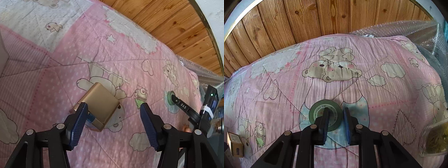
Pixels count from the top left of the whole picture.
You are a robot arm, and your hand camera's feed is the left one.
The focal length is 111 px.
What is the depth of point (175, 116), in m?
0.306
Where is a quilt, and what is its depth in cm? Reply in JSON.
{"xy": [71, 57], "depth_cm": 19.0}
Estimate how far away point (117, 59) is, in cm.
25.2
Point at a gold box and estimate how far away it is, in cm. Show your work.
Pixel: (99, 105)
Opposite edges: (84, 94), (111, 116)
Apparent size = √((111 - 84)² + (116 - 94)²) = 35 px
Actual size ≈ 4.5 cm
Depth = focal length × actual size / apparent size = 111 × 4.5 / 35 = 14.3 cm
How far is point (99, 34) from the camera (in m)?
0.248
